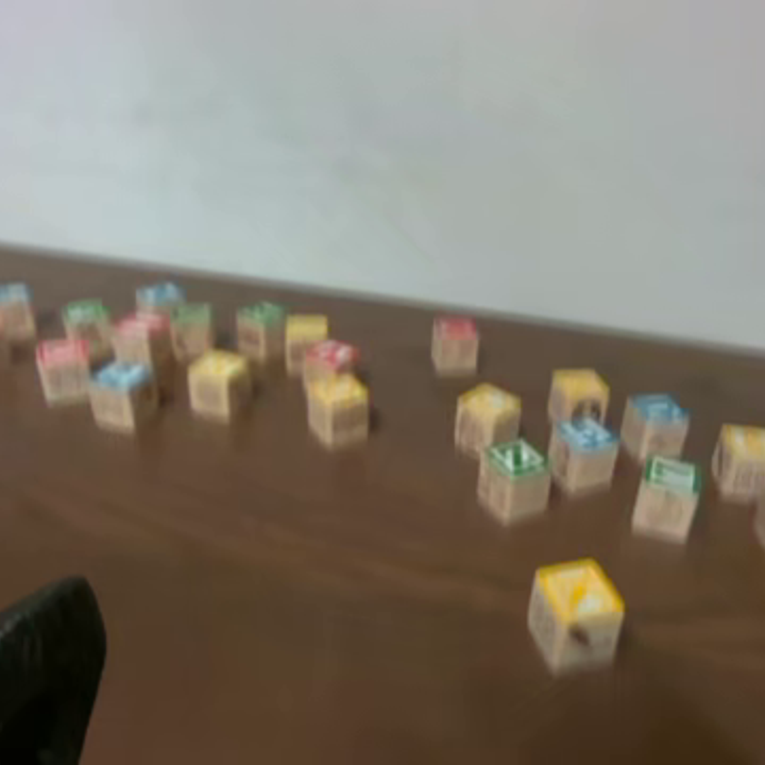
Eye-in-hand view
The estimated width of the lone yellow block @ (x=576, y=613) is 4.5 centimeters.
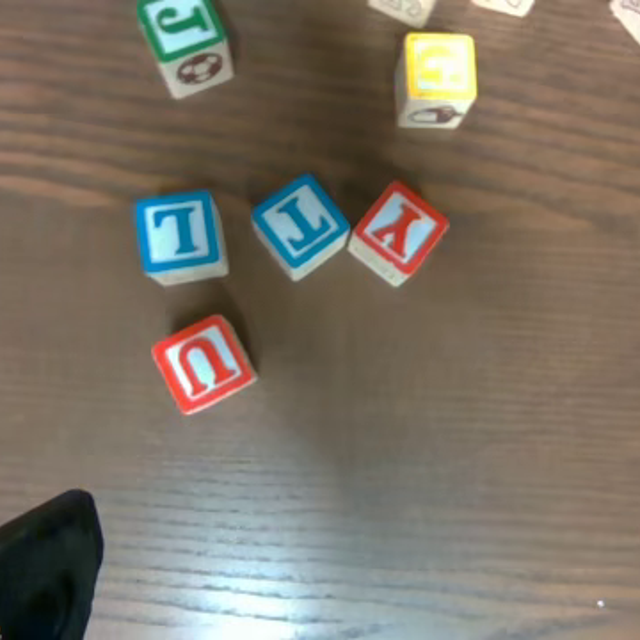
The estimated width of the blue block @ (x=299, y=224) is 3.3 centimeters.
